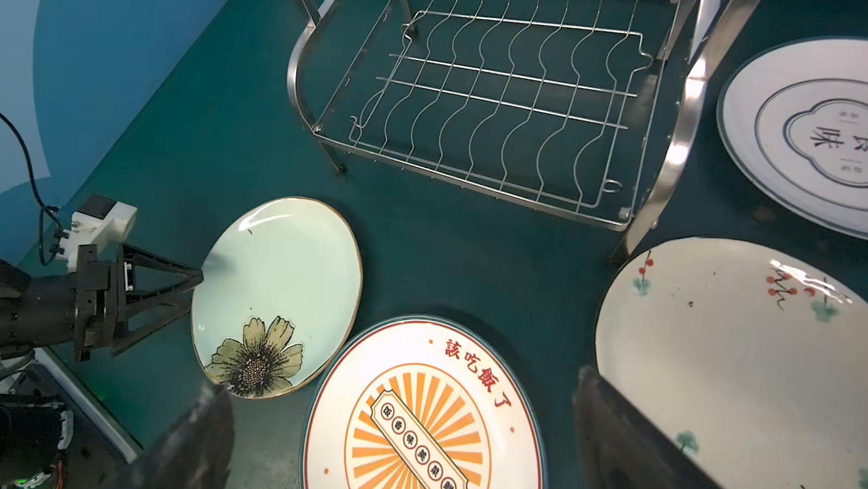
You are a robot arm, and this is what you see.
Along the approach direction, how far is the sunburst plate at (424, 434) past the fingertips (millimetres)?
135
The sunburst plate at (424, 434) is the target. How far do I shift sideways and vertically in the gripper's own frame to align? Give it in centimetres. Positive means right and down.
[2.6, 22.2]
